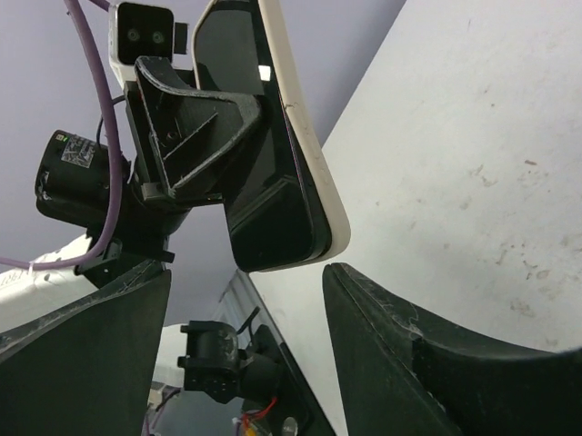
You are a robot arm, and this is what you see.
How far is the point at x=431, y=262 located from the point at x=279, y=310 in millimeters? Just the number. 281
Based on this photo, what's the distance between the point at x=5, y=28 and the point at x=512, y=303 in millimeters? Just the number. 718
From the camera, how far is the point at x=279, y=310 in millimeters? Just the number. 639
